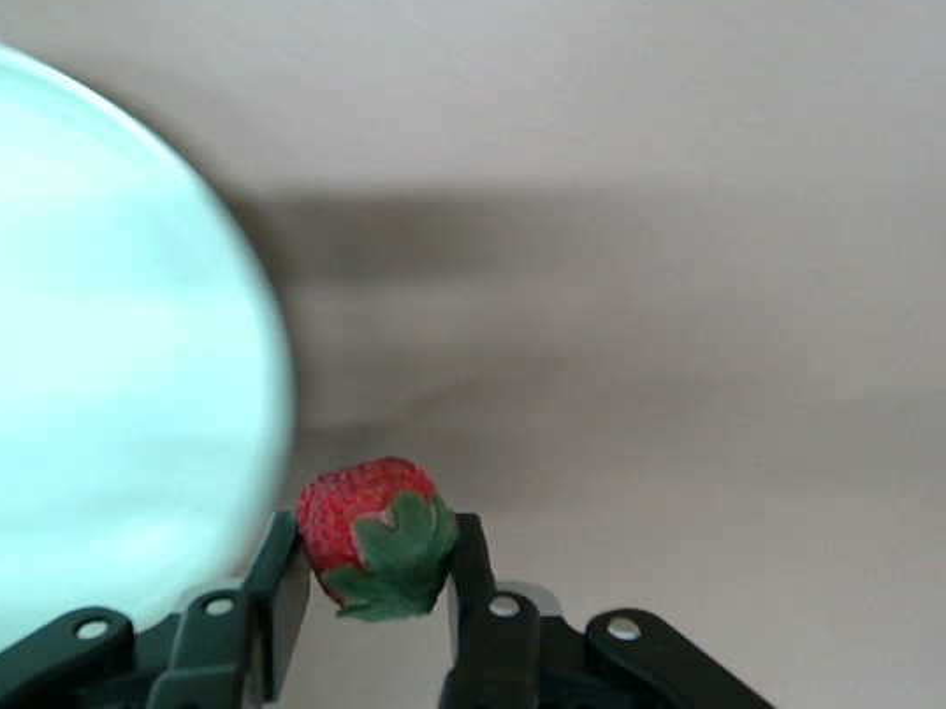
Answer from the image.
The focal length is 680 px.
grip width for the small red strawberry: 3.0 cm
straight-line distance the mint-green plate seen at (71,366) to the small red strawberry seen at (375,523): 13.7 cm
